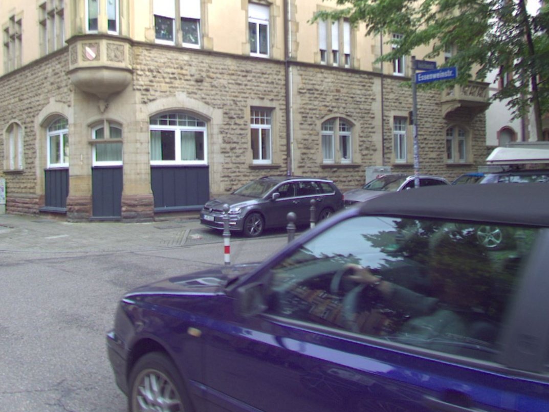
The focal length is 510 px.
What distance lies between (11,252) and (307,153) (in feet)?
37.0

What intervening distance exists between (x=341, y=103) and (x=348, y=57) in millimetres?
2037

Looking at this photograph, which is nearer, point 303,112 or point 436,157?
point 303,112

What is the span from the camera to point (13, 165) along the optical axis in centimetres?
1882

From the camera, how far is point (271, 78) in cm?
1809

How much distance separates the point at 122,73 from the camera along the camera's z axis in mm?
14355

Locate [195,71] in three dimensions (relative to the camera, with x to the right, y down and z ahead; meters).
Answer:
(-2.57, -4.23, 16.16)

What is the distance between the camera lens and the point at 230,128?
1709 cm

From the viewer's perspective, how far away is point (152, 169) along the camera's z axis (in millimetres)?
15563

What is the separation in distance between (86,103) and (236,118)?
194 inches

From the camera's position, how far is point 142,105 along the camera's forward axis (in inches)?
594

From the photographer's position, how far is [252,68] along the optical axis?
1756 cm

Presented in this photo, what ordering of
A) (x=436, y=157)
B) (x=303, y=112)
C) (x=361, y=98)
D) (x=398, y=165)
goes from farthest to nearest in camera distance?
(x=436, y=157)
(x=398, y=165)
(x=361, y=98)
(x=303, y=112)

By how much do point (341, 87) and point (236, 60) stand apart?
4.93 m

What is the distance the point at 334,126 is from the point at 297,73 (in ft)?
8.88

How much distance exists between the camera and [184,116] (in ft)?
54.7

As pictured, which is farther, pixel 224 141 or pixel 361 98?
pixel 361 98

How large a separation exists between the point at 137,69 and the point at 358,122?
376 inches

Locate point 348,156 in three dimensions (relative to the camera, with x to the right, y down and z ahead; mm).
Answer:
(2984, -1940, 20823)

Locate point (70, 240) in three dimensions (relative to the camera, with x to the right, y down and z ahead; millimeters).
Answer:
(-5011, 845, 12287)

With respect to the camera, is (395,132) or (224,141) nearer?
(224,141)

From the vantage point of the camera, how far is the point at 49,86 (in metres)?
16.1

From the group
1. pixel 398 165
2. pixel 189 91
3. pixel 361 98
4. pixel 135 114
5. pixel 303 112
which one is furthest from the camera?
pixel 398 165
